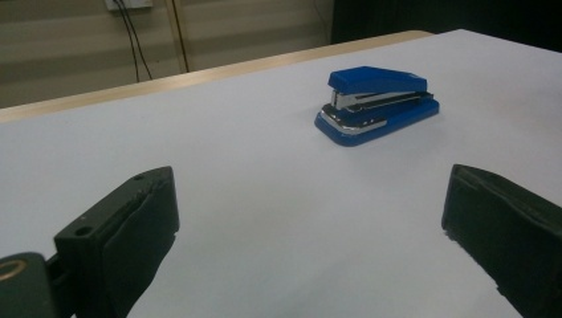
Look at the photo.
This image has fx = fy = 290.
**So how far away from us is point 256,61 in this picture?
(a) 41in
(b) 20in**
b

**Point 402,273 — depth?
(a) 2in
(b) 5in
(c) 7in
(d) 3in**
c

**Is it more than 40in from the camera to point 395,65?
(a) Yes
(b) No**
b

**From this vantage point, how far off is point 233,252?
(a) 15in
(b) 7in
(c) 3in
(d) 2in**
b

